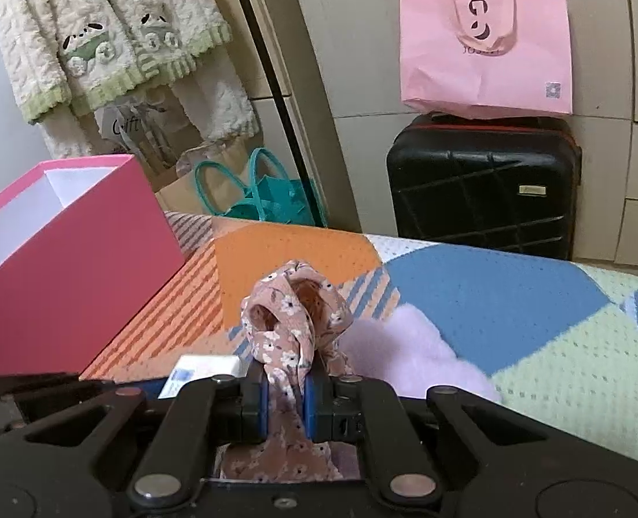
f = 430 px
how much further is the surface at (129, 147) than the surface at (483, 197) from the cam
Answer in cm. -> 68.8
